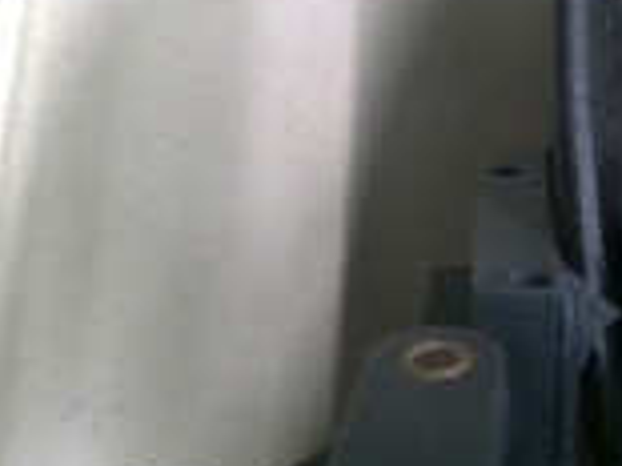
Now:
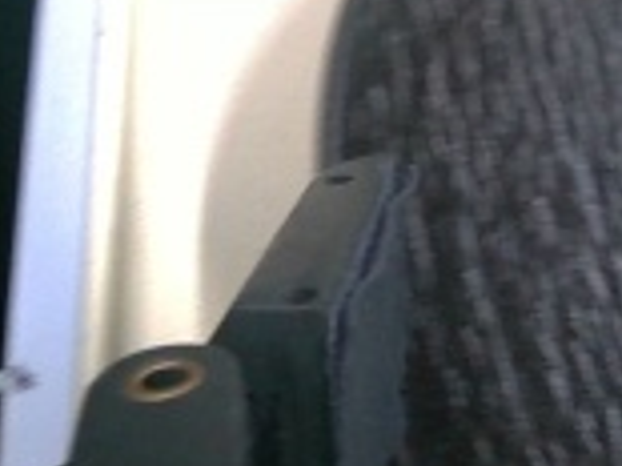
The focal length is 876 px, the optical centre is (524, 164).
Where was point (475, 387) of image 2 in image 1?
hidden
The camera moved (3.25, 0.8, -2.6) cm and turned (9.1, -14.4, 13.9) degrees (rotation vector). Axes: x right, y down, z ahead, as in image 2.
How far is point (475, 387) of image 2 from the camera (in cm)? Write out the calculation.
Same point in image 1: hidden, so can't triangulate
Depth ≈ 13.0 cm
